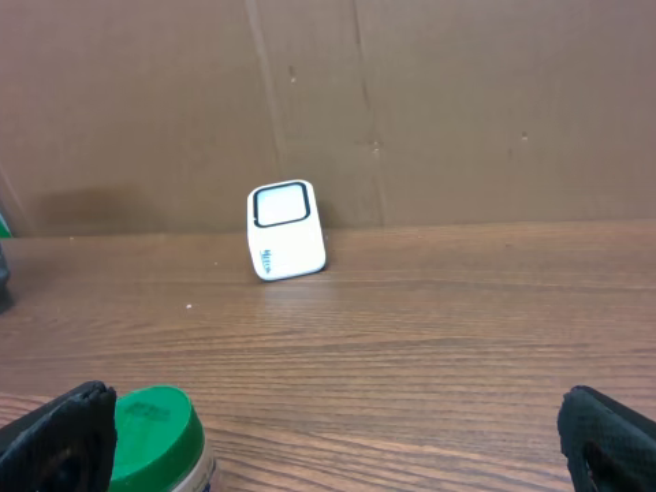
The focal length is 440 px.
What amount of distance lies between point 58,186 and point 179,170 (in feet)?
0.943

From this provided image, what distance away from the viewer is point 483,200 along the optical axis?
589 mm

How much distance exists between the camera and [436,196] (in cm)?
60.8

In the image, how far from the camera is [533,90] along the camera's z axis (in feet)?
1.673

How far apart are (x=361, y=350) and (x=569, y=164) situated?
35.6 cm

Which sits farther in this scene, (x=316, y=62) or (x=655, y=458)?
(x=316, y=62)

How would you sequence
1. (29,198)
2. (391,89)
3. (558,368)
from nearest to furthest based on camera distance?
(558,368) < (391,89) < (29,198)

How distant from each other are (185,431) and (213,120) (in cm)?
53.0

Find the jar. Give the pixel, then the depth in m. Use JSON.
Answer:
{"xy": [155, 436], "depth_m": 0.241}

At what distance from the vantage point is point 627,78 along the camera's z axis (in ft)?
1.551

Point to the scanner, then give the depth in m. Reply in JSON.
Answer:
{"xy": [286, 231], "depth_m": 0.539}

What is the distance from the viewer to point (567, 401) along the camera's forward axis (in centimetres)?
9.1

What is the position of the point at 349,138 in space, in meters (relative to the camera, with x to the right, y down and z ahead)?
(0.030, -0.149, 0.615)

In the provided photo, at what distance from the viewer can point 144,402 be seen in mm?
268

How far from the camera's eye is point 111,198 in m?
0.821

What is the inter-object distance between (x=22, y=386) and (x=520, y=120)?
2.024 feet

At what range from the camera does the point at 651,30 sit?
44.8 cm

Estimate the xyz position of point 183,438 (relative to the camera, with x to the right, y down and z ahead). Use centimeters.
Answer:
(-7.6, 10.2, 23.9)

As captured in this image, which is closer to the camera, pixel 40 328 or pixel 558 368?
pixel 558 368
